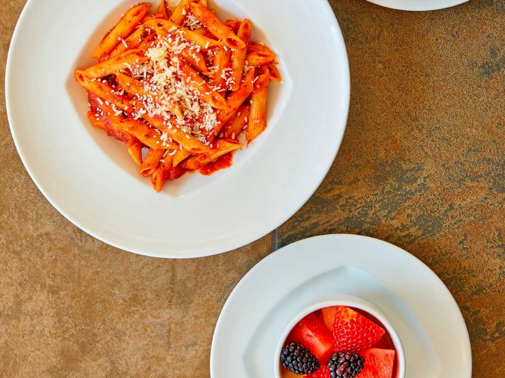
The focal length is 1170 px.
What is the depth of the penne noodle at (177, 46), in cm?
86.1
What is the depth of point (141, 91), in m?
0.858
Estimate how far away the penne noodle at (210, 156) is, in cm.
86.3
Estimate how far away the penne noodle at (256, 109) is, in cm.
86.8
